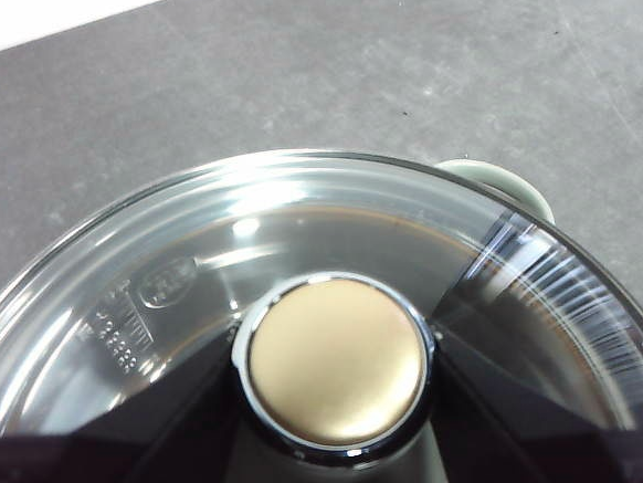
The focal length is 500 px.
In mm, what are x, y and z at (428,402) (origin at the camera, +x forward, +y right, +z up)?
(96, 20, -31)

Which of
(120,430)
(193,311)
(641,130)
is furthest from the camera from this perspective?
(641,130)

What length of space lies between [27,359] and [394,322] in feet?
0.395

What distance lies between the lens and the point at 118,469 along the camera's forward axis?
0.238 feet

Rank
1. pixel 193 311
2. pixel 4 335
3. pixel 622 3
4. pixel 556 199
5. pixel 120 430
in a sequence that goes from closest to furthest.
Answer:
1. pixel 120 430
2. pixel 4 335
3. pixel 193 311
4. pixel 556 199
5. pixel 622 3

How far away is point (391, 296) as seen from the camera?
0.350 feet

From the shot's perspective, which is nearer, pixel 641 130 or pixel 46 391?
pixel 46 391

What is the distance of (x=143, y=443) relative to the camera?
0.259 feet

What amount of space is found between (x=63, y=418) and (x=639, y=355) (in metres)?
0.179

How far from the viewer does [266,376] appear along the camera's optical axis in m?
0.098

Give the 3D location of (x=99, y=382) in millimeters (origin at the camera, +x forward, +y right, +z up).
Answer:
(166, -72, -46)

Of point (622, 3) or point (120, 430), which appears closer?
point (120, 430)

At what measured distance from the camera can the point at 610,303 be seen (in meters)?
0.160

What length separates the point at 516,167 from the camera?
411 mm

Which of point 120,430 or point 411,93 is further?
point 411,93

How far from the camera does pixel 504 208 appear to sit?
0.181 m

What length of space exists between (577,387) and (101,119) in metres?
0.410

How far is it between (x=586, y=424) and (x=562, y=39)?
1.790ft

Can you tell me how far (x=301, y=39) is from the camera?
20.02 inches

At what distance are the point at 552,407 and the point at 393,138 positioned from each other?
362 mm

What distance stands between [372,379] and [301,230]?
0.331 ft

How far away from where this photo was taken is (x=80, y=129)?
0.424 meters

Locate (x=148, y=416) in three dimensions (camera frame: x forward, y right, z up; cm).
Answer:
(8.5, -2.9, -2.9)
